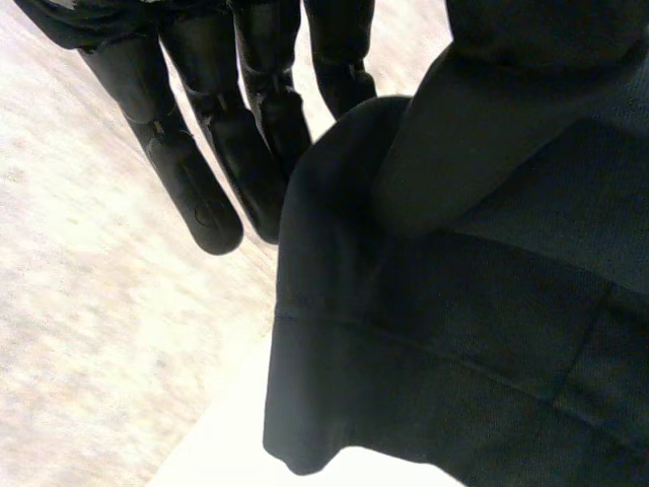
### Work out how far the point at (95, 209) is from the camera's viewpoint. Give it in cm. Tell me briefly.
The point at (95, 209) sits about 54.0 cm away.

### Distance, the point at (74, 111) to the point at (205, 296) in cm? Tell me briefly.
Roughly 31.1 cm in a straight line.

### Depth estimate for the point at (29, 245), please. Give it in cm. Tell me briefly.
Roughly 50.8 cm.

### Tell me how far into the scene the point at (117, 158) sits, measured from the camera. Give it in cm. Tell me briefly.
The point at (117, 158) sits about 55.4 cm away.

### Depth reading at the point at (74, 111) in cm? Tell me briefly.
It's about 53.6 cm away.

